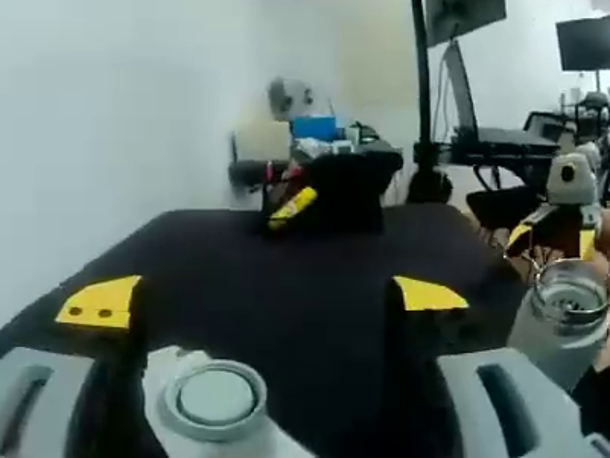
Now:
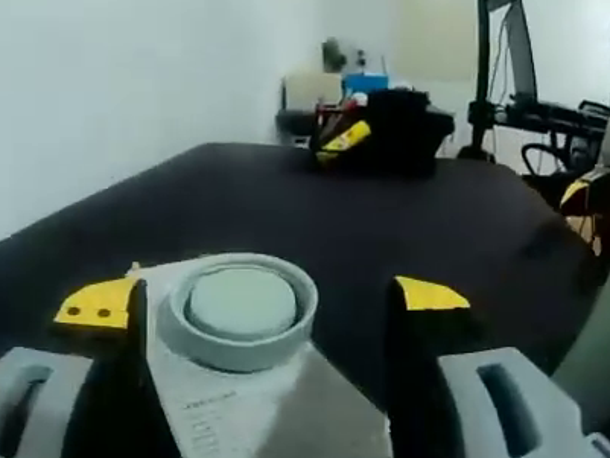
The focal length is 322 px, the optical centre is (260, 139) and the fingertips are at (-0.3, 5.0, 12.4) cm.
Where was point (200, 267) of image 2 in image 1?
[184, 369]
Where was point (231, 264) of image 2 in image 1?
[206, 367]
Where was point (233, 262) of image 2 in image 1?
[207, 365]
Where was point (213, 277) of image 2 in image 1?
[196, 377]
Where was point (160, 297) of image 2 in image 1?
[157, 391]
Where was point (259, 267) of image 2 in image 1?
[226, 368]
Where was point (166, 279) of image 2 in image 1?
[159, 376]
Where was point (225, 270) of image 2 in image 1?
[203, 371]
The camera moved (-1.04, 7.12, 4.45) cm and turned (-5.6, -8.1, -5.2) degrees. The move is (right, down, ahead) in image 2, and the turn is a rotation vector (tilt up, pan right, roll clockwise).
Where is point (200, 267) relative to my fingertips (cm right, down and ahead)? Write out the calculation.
In image 1: (184, 369)
Lens distortion: too large to triangulate
Depth by eye ≈ 13.6 cm
Right of the camera ≈ -2.8 cm
Down from the camera ≈ 5.8 cm
From the fingertips = (right, down, depth) - fingertips = (-2.8, 5.8, 13.6) - (-0.3, 5.0, 12.4) = (-2.5, 0.8, 1.2) cm
Would closing now pinch that exact spot? maybe
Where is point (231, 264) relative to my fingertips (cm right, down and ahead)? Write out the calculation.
In image 1: (206, 367)
Lens distortion: too large to triangulate
Depth by eye ≈ 14.0 cm
Right of the camera ≈ -1.3 cm
Down from the camera ≈ 5.8 cm
From the fingertips = (right, down, depth) - fingertips = (-1.3, 5.8, 14.0) - (-0.3, 5.0, 12.4) = (-1.0, 0.8, 1.6) cm
Would closing now pinch that exact spot? no
